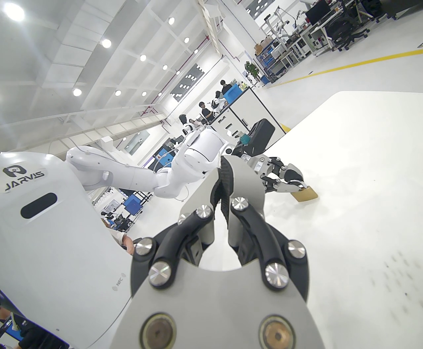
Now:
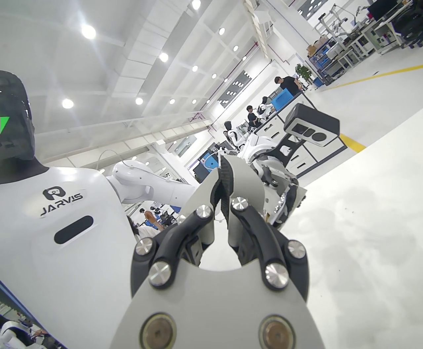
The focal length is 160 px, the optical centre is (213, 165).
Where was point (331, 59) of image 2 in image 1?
[275, 59]
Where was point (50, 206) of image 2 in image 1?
[13, 182]
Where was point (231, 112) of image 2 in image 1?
[185, 106]
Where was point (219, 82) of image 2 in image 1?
[171, 74]
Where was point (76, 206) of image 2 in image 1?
[39, 182]
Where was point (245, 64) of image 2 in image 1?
[197, 58]
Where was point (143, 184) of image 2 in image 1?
[102, 169]
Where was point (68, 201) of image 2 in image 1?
[30, 177]
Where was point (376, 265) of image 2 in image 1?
[294, 201]
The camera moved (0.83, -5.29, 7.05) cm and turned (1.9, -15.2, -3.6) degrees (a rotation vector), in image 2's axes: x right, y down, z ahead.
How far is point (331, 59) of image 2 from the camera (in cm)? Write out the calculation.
Match in image 1: (275, 59)
Lens distortion: too large to triangulate
Depth ≈ 414.6 cm
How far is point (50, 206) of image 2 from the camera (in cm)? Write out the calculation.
Match in image 1: (13, 182)
Lens distortion: too large to triangulate
Depth ≈ 26.1 cm
